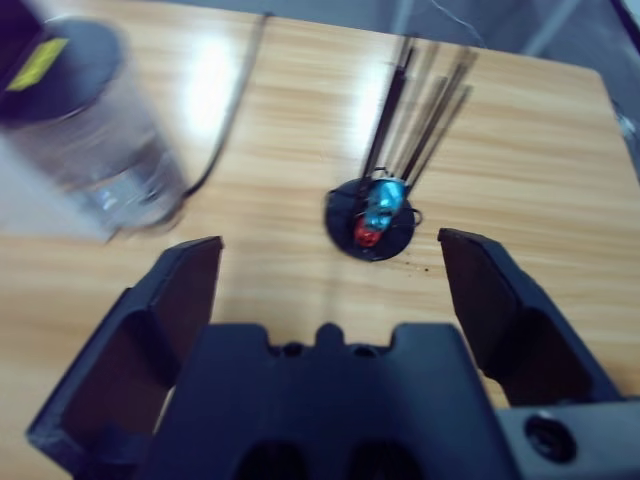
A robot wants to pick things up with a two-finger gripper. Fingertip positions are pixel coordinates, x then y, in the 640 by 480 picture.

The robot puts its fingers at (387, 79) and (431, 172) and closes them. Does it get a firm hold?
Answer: Yes

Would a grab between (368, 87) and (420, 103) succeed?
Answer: Yes

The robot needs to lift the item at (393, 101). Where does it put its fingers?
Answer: [[370, 98], [411, 114]]

